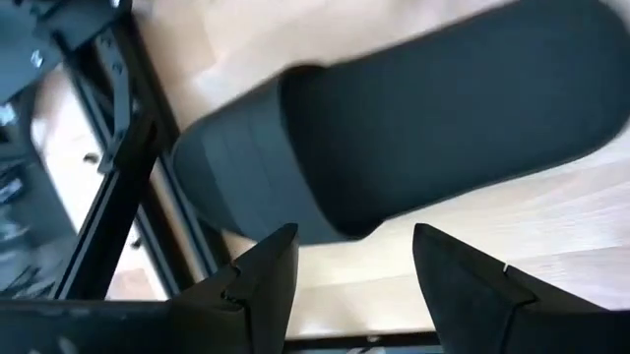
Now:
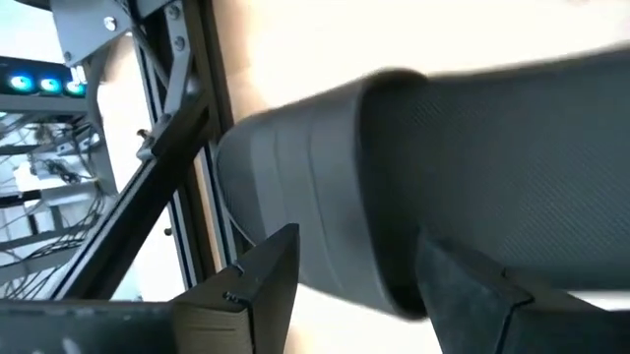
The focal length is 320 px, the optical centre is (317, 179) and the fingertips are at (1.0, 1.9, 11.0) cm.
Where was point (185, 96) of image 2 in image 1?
[132, 115]
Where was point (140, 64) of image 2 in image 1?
[77, 94]
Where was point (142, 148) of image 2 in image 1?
[102, 164]
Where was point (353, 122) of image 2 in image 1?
[279, 108]
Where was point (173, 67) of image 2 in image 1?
[115, 91]
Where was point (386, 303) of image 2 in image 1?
[336, 236]
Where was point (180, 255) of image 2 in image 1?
[153, 261]
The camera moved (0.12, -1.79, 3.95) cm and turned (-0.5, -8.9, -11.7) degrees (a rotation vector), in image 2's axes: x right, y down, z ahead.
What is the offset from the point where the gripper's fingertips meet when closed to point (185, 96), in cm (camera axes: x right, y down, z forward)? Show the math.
In image 1: (132, 115)
Lens distortion: small
With the camera's turn undone = (132, 115) rotated by (0.5, 8.9, 11.7) degrees = (208, 88)
Disparity in x = 208 - 185 = 23 px
Pixels from centre = 208 - 317 = -109 px
Depth = (focal length · move right - pixels from centre · move ahead) / disparity = (320 · 0.12 - (-109) · 3.95) / 23 = (38.4 - (-430.55)) / 23 = 468.95 / 23 = 20.4 cm
Right of the camera = (x - centre x) · depth / focal length = (185 - 317) · 20.4 / 320 = -8.4 cm
Down from the camera = (y - centre y) · depth / focal length = (96 - 179) · 20.4 / 320 = -5.3 cm
Offset = (right, down, depth) - fingertips = (-8.4, -5.3, 20.4) - (1.0, 1.9, 11.0) = (-9.4, -7.2, 9.4) cm
Would the fingertips close on that exact spot? no
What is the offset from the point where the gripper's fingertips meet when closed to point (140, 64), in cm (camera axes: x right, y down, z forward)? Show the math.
In image 1: (77, 94)
Lens distortion: small
With the camera's turn undone = (77, 94) rotated by (0.5, 8.9, 11.7) degrees = (166, 61)
Disparity in x = 166 - 140 = 26 px
Pixels from centre = 166 - 317 = -151 px
Depth = (focal length · move right - pixels from centre · move ahead) / disparity = (320 · 0.12 - (-151) · 3.95) / 26 = (38.4 - (-596.45)) / 26 = 634.85 / 26 = 24.4 cm
Right of the camera ≈ -13.7 cm
Down from the camera ≈ -8.9 cm
Offset = (right, down, depth) - fingertips = (-13.7, -8.9, 24.4) - (1.0, 1.9, 11.0) = (-14.7, -10.8, 13.4) cm
Would the fingertips close on that exact spot? no
